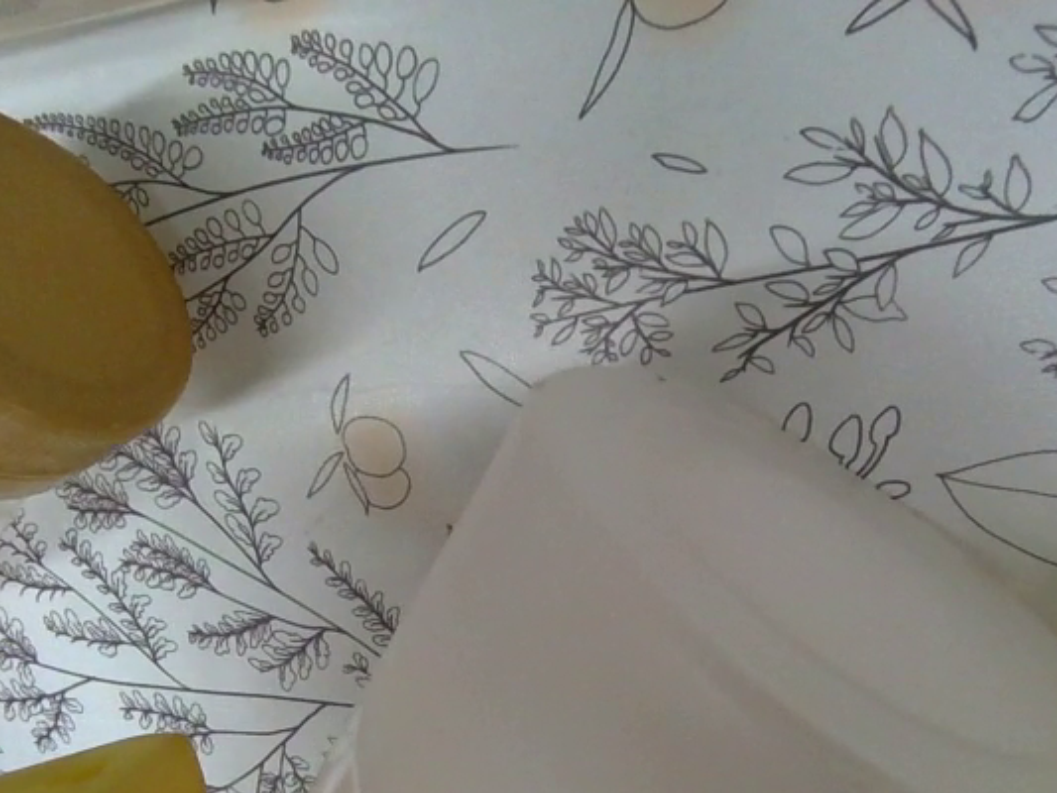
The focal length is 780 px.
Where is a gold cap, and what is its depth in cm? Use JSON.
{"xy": [48, 328], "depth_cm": 7.9}
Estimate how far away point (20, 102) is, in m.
0.105
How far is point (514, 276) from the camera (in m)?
0.093
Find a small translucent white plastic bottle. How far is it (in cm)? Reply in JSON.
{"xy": [701, 698], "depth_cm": 8.7}
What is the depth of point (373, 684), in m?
0.114
